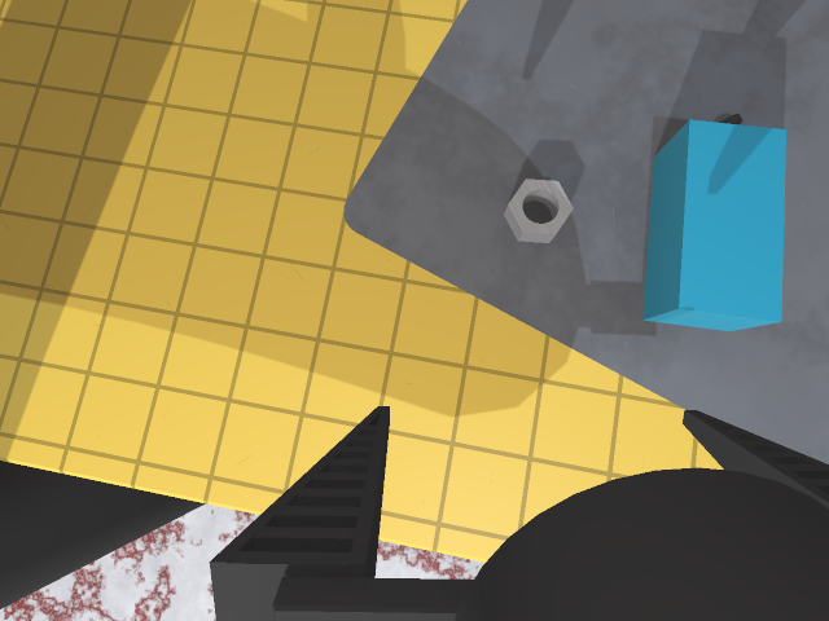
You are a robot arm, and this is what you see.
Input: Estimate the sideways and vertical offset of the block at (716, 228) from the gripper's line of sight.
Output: Adjust 86 millimetres to the right and 48 millimetres up.
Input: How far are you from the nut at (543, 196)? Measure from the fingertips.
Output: 123 millimetres in a straight line.
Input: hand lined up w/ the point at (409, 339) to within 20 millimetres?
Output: No
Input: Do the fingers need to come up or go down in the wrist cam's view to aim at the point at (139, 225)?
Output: Up.
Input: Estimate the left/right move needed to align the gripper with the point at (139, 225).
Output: Approximately 174 millimetres to the left.
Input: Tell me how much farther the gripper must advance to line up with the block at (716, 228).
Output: Approx. 68 millimetres.
